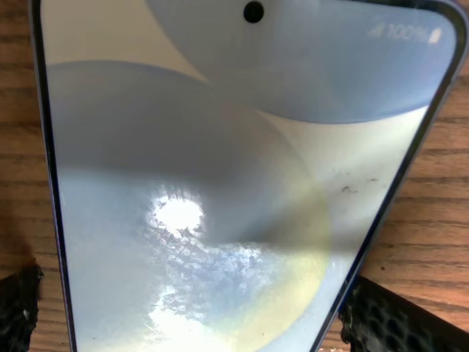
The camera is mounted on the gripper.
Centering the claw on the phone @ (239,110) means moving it 1.0 centimeters to the right and 5.7 centimeters up.
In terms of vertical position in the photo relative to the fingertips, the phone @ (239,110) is further up.
